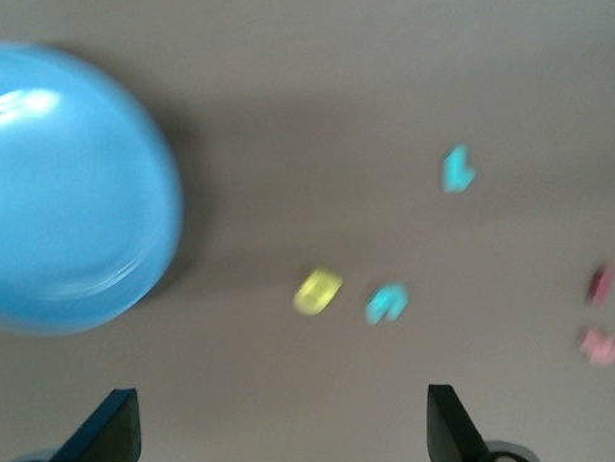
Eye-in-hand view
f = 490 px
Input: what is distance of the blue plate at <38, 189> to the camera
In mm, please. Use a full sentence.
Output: From where the picture was taken, the blue plate at <38, 189> is about 347 millimeters away.
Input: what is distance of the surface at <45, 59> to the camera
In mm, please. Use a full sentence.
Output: From where the picture was taken, the surface at <45, 59> is about 309 millimeters away.
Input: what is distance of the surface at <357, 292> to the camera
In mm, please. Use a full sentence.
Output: From where the picture was taken, the surface at <357, 292> is about 384 millimeters away.
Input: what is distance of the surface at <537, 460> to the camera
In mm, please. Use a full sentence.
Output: From where the picture was taken, the surface at <537, 460> is about 445 millimeters away.
